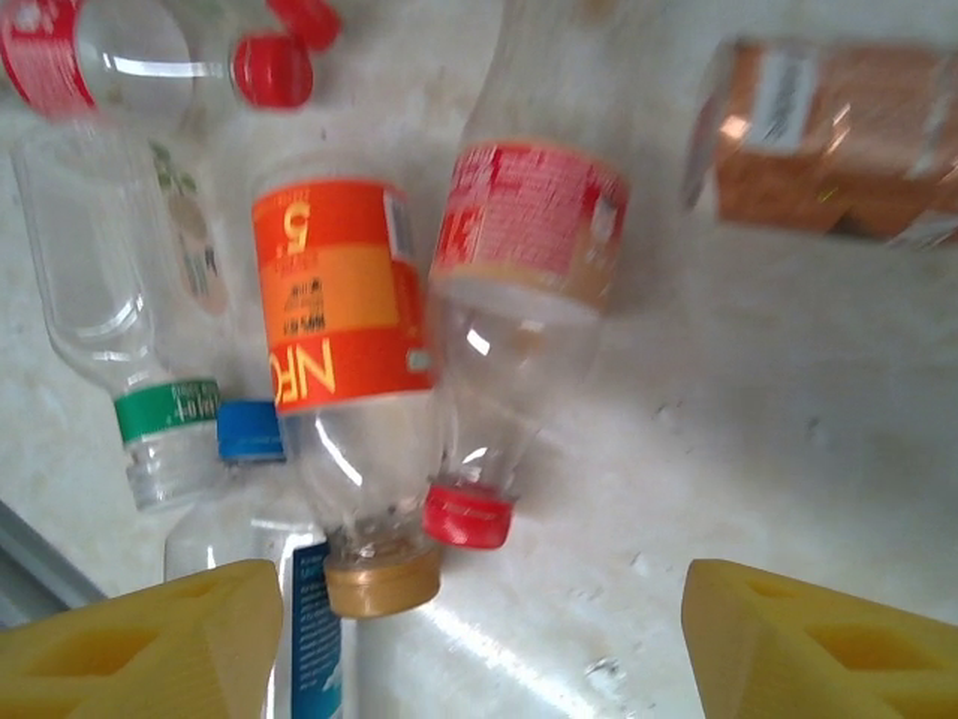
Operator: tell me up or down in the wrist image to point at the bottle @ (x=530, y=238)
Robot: up
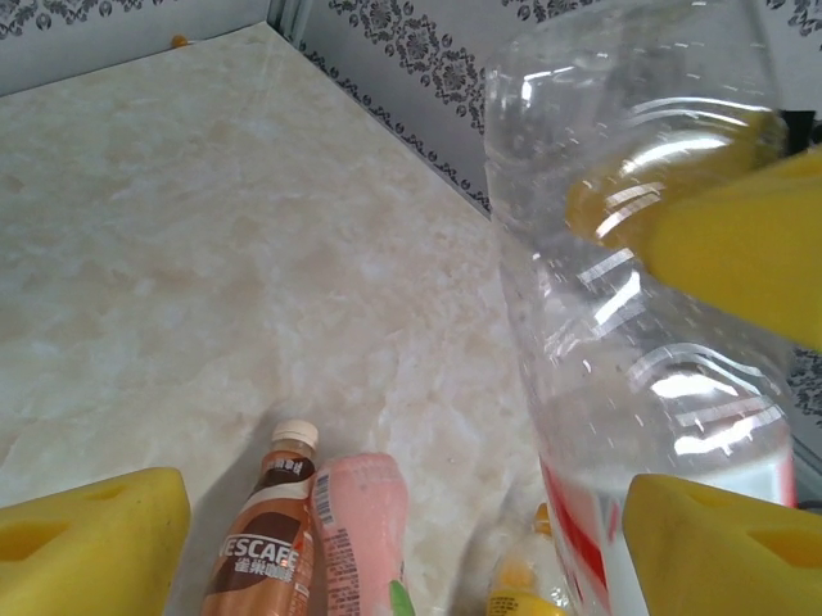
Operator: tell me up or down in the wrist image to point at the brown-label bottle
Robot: down
